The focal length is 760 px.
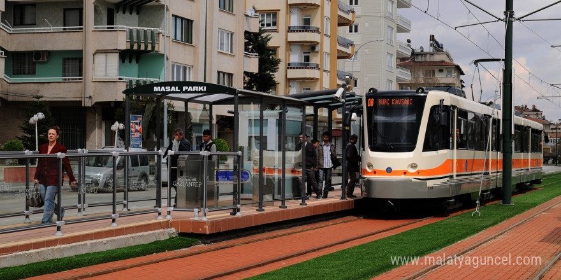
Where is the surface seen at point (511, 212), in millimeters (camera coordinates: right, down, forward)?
(6259, 1977, 20469)

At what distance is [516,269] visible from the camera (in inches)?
441

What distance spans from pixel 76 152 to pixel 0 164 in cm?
458

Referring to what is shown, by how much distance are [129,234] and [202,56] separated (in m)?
36.8

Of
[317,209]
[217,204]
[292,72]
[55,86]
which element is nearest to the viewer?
[217,204]

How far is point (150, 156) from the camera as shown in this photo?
1416 centimetres

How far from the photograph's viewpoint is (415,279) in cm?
1045

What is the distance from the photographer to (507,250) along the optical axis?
13.4 meters

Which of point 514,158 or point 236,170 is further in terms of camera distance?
point 514,158

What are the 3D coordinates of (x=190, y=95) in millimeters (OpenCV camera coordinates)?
(-1988, -977, 16656)

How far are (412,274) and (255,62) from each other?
46157mm

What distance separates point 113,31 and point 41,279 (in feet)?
114

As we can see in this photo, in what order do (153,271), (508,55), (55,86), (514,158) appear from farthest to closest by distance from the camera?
(55,86) > (514,158) > (508,55) > (153,271)

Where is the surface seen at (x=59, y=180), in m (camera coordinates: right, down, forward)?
(-3.49, 0.64, 11.93)

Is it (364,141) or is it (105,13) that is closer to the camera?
(364,141)

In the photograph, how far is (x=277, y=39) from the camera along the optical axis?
65.1 meters

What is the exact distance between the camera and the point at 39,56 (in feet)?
147

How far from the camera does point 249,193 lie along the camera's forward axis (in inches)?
633

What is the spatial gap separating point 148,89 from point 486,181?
13302 mm

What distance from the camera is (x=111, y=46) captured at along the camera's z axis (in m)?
43.2

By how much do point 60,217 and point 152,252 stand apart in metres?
1.79

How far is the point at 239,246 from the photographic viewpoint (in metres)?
14.2

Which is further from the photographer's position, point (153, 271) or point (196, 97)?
point (196, 97)
